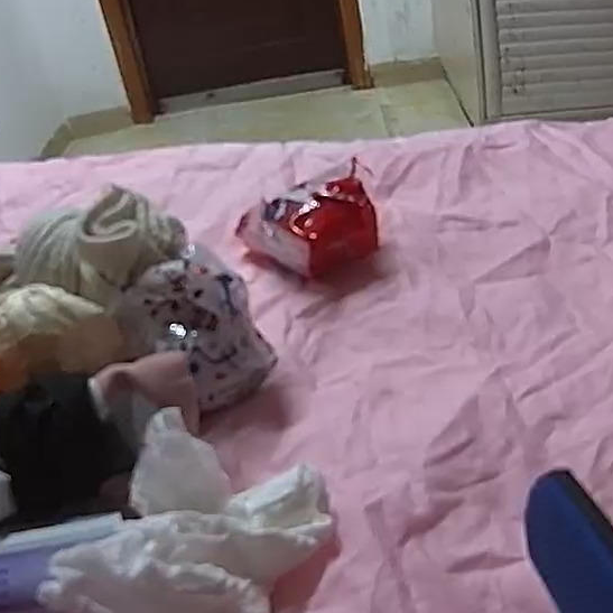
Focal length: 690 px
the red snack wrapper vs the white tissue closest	The white tissue.
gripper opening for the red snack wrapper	5.4cm.
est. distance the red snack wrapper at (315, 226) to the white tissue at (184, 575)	17.0cm.
